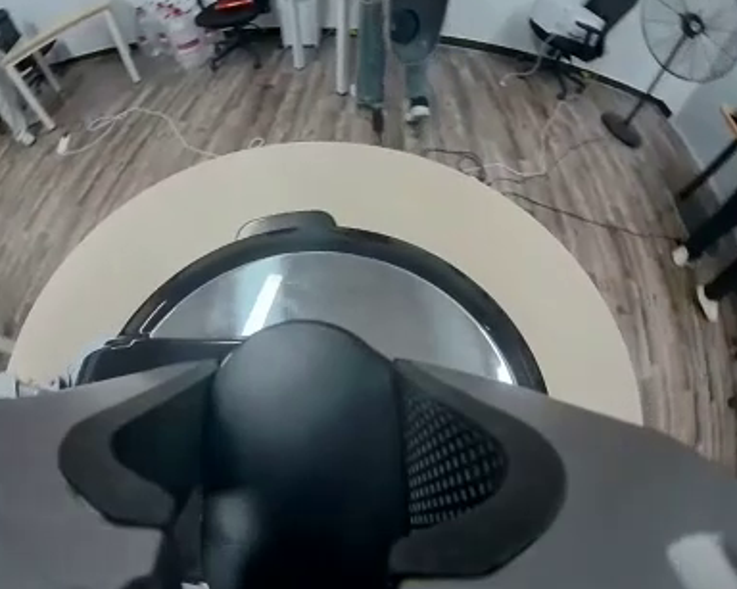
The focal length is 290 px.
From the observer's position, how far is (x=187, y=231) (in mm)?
397

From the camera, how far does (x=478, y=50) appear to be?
2036mm

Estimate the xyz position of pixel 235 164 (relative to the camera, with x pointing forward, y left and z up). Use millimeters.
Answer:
(453, 241, 235)

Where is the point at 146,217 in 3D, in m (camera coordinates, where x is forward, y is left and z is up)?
(0.389, 0.375, 0.117)

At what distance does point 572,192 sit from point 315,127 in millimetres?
1598

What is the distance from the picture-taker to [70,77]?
60.49 inches

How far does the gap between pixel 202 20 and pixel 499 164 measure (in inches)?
90.78

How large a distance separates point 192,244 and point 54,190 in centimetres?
199.7

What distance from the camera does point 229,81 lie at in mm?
1626

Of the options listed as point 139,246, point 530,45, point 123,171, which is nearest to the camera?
point 139,246

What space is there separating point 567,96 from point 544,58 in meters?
0.444

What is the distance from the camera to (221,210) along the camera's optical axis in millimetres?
418

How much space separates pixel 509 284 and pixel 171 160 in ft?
5.875

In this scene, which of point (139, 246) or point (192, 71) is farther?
point (192, 71)

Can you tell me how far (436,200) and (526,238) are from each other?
0.545ft

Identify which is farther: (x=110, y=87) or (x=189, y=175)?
(x=110, y=87)

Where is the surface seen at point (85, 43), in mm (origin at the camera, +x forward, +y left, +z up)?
(1502, 3229, 2793)

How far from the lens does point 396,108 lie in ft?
5.304

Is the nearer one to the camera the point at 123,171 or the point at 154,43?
the point at 123,171

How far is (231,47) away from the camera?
1682 millimetres

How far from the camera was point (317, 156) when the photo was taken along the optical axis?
486mm

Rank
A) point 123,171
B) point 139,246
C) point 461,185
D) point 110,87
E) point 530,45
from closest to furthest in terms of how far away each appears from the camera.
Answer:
point 139,246
point 461,185
point 123,171
point 110,87
point 530,45

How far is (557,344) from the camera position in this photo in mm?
414
